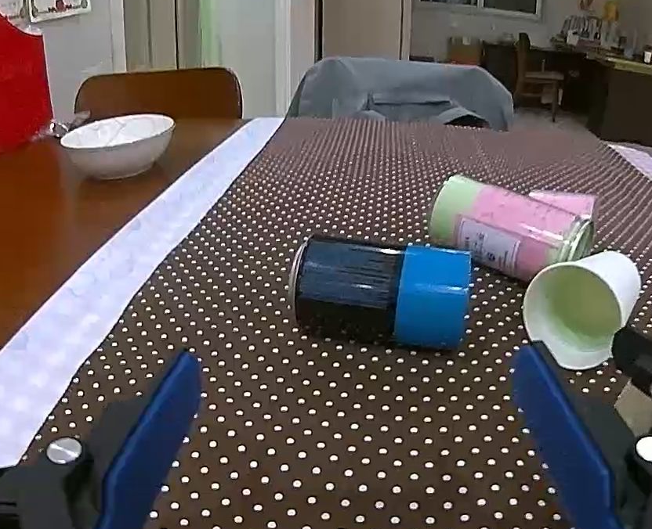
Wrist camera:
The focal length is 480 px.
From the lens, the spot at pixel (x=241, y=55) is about 2299 millimeters away.
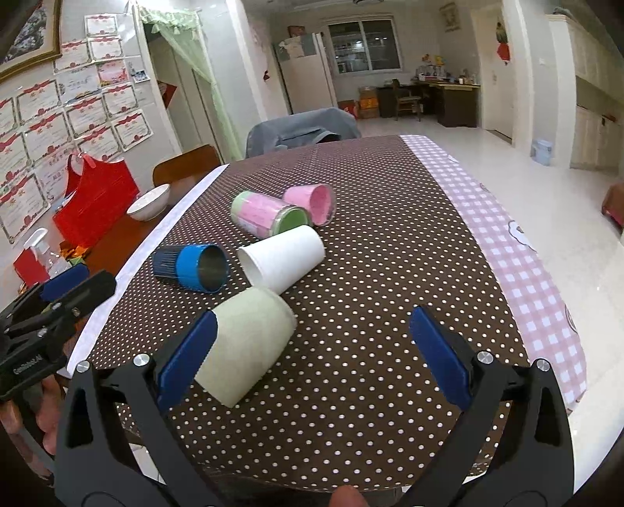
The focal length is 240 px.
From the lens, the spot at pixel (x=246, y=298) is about 202 millimeters away.
